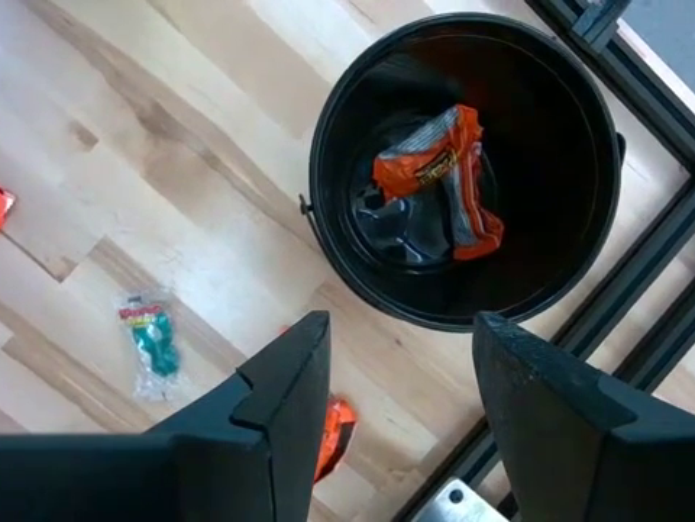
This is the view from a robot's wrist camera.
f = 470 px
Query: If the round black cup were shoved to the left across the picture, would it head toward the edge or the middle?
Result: The middle
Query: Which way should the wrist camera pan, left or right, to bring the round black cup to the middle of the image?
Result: Right
